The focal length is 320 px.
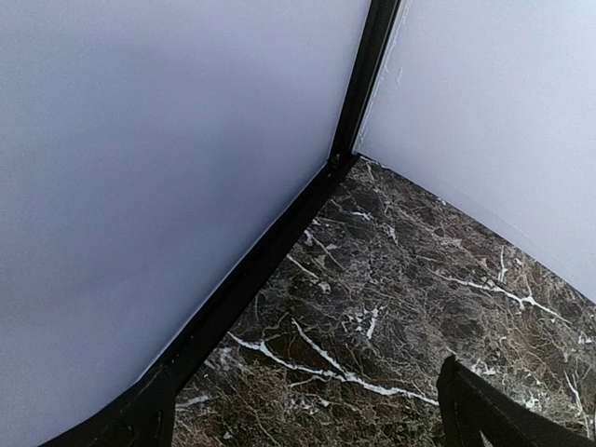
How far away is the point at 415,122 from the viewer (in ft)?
1.418

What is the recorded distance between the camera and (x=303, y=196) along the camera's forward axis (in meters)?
0.483

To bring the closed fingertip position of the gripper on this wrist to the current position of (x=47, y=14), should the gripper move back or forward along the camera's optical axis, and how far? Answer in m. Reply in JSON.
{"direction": "back", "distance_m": 0.019}

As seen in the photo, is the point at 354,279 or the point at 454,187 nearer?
the point at 354,279

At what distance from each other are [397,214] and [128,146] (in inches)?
15.10

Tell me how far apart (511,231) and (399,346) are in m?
0.287

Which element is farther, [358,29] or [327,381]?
[358,29]

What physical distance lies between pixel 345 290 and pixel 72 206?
31.0 centimetres

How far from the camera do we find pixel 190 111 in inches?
7.14

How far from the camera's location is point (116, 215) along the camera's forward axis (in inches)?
6.63

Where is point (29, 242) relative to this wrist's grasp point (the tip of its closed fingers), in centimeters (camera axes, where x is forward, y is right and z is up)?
(2.3, -12.7, 4.4)

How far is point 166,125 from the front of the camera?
6.69 inches

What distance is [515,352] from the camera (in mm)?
338

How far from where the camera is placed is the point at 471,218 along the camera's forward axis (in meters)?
0.465

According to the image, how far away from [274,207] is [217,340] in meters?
0.182

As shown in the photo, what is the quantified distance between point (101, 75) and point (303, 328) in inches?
12.14

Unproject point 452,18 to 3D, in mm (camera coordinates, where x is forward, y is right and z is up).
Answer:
(308, 200, 255)

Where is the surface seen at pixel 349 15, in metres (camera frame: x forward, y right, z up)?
(0.296, 0.063, 0.227)

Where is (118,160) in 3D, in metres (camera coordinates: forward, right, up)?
(0.150, -0.091, 0.033)

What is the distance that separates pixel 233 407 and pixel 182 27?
32.3cm

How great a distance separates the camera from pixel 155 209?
0.200 metres

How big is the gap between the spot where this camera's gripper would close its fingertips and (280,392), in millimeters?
240

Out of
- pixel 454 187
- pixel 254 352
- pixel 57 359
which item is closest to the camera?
pixel 57 359

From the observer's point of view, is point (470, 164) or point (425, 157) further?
point (425, 157)

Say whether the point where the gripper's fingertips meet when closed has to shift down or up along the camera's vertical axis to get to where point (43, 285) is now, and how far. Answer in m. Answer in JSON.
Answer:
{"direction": "up", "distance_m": 0.020}

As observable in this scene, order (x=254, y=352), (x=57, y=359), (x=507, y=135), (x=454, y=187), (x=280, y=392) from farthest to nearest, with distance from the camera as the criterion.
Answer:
(x=454, y=187) → (x=507, y=135) → (x=254, y=352) → (x=280, y=392) → (x=57, y=359)

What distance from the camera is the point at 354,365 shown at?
0.322 metres
